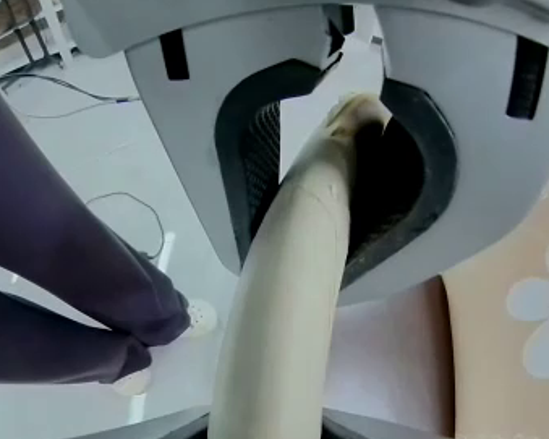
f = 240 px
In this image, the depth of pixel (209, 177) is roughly 0.105 meters.
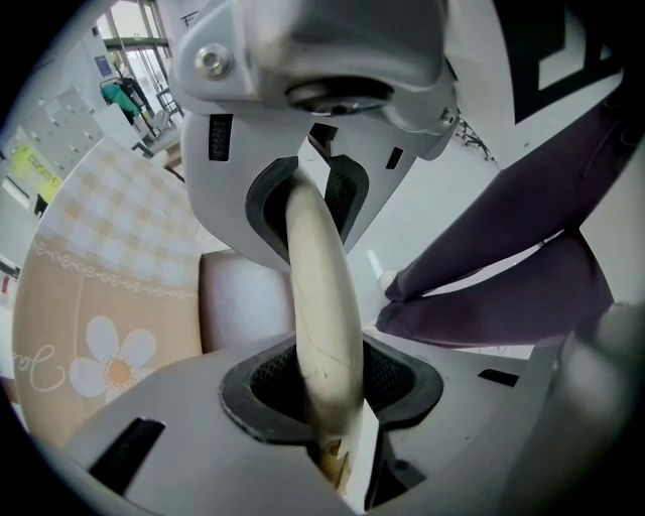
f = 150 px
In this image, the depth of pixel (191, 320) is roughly 0.312 meters.
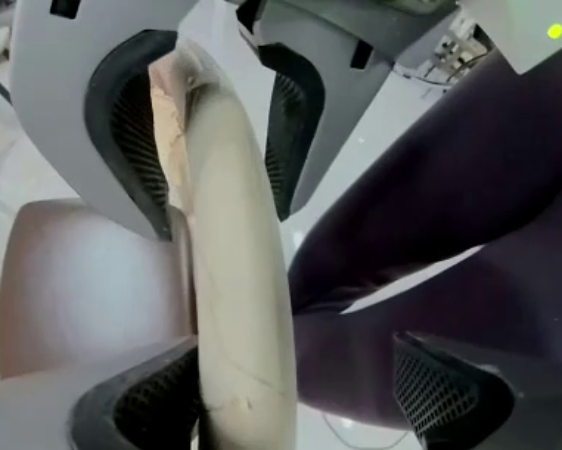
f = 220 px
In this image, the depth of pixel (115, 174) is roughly 0.091 meters.
